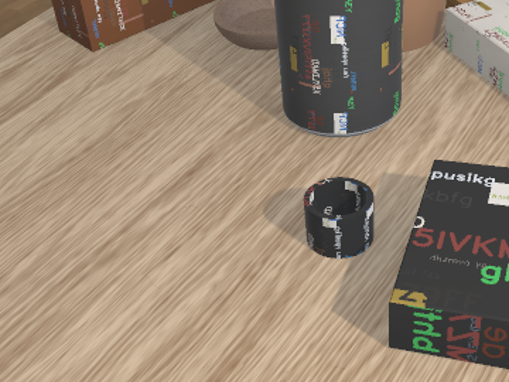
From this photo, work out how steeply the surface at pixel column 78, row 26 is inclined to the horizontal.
89 deg
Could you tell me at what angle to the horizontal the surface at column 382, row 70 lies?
90 deg
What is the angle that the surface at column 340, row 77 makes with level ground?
90 deg
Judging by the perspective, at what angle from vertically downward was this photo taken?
54 deg
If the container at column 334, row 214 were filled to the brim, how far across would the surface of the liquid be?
0.026m
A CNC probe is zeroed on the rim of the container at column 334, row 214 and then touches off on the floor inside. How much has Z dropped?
0.019m
